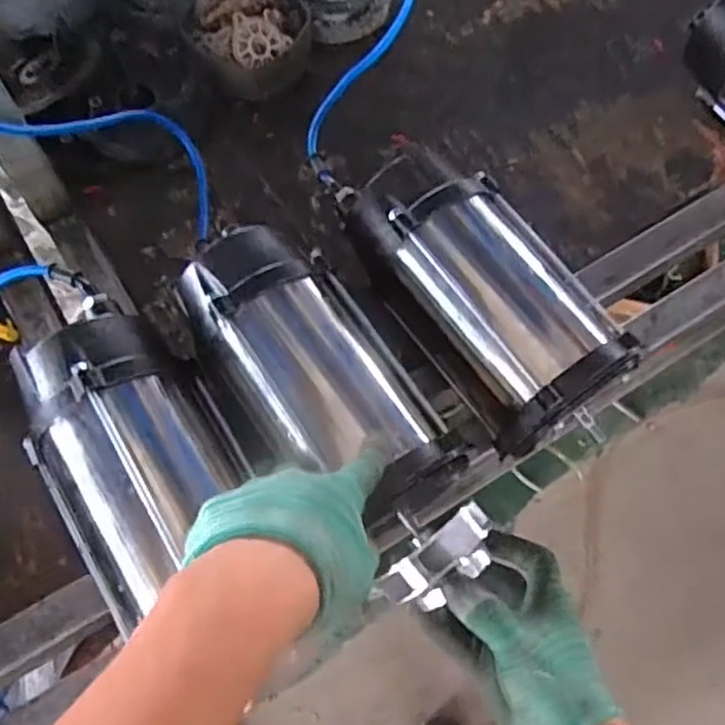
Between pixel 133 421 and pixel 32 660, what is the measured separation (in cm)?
20.5

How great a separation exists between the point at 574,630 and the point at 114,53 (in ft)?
2.319

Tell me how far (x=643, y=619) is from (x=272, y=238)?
3.892 ft

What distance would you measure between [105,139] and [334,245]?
25.0 centimetres

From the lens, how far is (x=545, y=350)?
538mm

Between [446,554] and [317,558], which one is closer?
[317,558]

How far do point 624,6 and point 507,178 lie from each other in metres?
0.293

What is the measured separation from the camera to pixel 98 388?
0.485 meters

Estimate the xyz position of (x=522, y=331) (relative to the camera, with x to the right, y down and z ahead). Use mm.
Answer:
(128, -24, 548)

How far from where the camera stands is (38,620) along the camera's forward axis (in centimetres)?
53.6

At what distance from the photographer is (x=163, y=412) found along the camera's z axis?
0.521 meters

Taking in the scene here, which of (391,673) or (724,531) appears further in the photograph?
(724,531)

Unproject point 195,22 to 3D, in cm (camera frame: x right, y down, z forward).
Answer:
(-17.2, -34.9, 73.1)

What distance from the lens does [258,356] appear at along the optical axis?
1.697 ft

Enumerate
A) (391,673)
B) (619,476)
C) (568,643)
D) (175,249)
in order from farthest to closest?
(619,476)
(391,673)
(175,249)
(568,643)

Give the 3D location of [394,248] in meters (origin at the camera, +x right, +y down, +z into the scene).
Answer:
(0.027, -0.095, 0.580)

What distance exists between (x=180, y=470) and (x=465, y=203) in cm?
31.4

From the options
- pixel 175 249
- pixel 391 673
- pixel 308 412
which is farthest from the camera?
pixel 391 673

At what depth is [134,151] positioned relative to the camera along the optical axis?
0.708 metres

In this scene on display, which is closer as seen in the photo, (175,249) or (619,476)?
(175,249)

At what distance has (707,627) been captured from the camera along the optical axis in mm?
1363

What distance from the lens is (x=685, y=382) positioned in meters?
1.542

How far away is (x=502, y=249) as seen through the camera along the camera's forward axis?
573 millimetres
